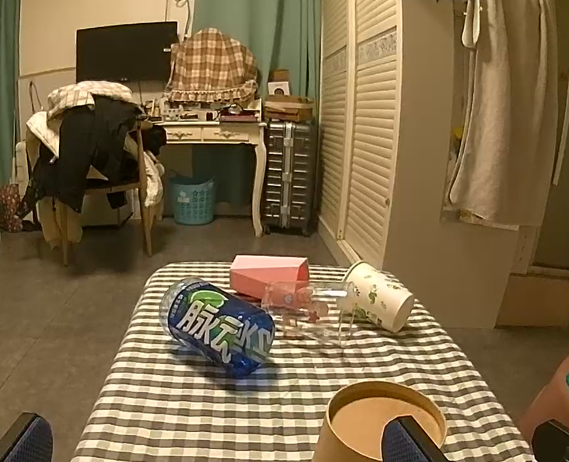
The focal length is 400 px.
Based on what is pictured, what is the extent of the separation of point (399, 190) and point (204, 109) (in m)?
1.58

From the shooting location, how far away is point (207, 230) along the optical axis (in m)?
2.59

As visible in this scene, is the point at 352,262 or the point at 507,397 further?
the point at 352,262

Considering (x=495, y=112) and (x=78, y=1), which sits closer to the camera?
(x=495, y=112)

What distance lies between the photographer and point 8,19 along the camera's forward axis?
2.39 m

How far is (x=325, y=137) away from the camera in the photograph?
2.61m

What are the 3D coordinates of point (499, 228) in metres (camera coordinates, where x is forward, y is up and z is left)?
(1.463, 0.047, -0.867)

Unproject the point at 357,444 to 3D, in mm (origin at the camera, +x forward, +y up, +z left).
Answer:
(196, -114, -44)

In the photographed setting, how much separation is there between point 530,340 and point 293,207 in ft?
5.21

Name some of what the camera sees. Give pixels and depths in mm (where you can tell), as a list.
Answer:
- white printed paper cup [382,304]: 469 mm
- blue bottle [219,327]: 357 mm
- pink box [268,275]: 514 mm
- clear glass [307,307]

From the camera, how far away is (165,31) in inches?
98.74

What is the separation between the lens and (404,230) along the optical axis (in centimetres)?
142.9

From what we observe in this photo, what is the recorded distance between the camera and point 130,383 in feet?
1.11

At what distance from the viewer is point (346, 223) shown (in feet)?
7.15

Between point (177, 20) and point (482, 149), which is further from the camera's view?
point (177, 20)

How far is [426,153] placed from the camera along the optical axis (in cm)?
135.5

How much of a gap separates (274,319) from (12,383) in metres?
1.01

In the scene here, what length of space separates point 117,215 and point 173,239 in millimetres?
420
